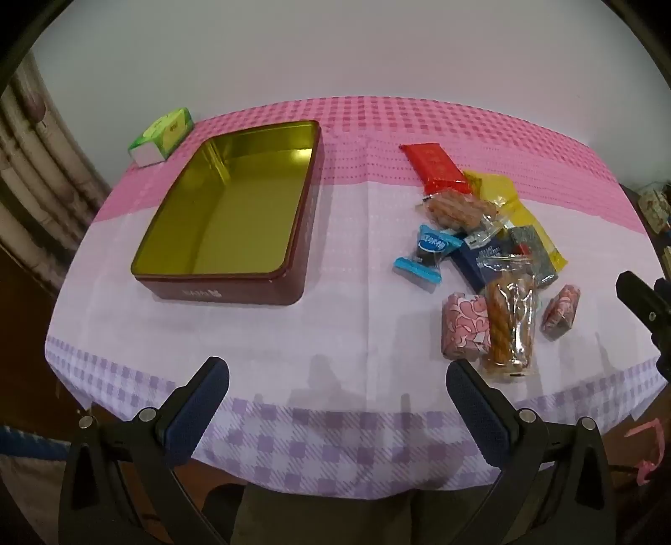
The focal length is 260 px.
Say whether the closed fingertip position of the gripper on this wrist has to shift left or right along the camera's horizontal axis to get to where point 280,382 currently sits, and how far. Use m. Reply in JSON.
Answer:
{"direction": "left", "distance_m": 0.044}

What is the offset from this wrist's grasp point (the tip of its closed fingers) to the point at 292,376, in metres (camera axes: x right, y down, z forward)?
(-0.035, 0.038, 0.061)

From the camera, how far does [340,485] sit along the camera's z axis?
0.477 ft

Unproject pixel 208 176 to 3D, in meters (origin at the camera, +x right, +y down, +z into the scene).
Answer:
(-0.186, -0.156, 0.318)

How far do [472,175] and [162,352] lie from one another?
1.304 ft

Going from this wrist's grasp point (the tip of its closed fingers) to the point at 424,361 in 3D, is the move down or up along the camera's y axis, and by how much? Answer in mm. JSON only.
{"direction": "down", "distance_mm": 26}

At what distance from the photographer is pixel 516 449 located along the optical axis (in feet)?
0.159

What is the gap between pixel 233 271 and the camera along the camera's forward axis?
0.245 meters

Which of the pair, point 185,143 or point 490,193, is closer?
point 490,193

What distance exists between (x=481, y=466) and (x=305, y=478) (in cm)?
13.4

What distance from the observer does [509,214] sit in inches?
8.80

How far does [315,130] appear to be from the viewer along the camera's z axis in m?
0.285

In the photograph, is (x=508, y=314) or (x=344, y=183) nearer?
(x=508, y=314)

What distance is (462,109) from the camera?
386mm

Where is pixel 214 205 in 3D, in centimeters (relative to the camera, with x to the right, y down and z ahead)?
(-15.6, -10.0, 29.5)

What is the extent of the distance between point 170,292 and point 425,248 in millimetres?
244

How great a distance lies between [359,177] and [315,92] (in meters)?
0.301

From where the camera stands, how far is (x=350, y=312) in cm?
21.3

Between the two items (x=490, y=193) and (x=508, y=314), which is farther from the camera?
(x=490, y=193)

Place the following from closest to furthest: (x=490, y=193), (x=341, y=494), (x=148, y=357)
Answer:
1. (x=341, y=494)
2. (x=148, y=357)
3. (x=490, y=193)

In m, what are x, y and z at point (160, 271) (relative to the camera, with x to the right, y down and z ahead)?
(-0.198, -0.014, 0.242)

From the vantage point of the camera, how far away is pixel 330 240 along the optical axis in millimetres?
251

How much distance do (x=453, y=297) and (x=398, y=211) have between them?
117 millimetres

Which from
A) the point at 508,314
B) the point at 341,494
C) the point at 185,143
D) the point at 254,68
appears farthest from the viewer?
the point at 185,143

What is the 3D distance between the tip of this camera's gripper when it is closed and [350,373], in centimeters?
6.9

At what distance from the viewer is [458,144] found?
1.053 feet

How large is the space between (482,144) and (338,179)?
0.825 feet
